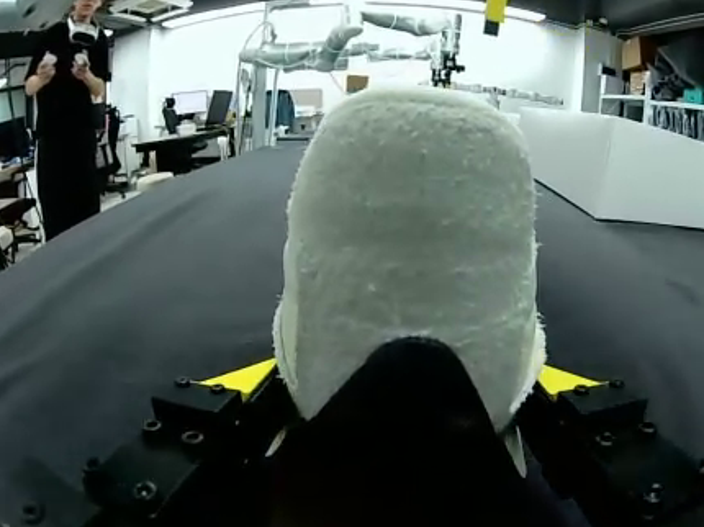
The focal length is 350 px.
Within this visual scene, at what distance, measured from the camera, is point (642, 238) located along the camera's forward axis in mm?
307

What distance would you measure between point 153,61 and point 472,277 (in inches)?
251.32

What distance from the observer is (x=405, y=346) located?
0.066 metres

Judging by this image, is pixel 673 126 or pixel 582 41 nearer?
pixel 673 126

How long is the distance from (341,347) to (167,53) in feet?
20.389

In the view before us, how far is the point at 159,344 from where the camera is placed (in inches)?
6.53

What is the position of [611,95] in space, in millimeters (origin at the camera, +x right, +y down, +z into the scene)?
(3340, -2187, 3149)

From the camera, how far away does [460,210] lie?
6.1 centimetres

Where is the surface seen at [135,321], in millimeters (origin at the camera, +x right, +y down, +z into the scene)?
(-136, 38, 181)

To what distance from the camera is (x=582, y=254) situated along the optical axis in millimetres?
271

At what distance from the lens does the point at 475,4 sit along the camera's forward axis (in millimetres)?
3383

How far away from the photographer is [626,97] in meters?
2.841

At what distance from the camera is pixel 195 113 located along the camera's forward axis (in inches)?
182.04

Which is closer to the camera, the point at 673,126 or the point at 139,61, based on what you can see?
the point at 673,126

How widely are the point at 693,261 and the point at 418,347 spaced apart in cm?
40.7

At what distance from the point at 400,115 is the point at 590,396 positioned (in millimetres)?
79

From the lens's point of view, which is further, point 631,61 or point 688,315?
point 631,61

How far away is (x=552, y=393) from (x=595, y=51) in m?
5.404

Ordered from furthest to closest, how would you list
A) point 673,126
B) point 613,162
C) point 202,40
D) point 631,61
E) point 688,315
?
point 202,40 → point 631,61 → point 673,126 → point 613,162 → point 688,315

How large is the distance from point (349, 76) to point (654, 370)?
14.403 ft

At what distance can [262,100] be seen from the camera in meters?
1.945

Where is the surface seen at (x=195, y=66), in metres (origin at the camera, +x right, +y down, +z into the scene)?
(-2.580, -2.985, 4.362)

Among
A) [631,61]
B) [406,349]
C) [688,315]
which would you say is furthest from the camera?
[631,61]
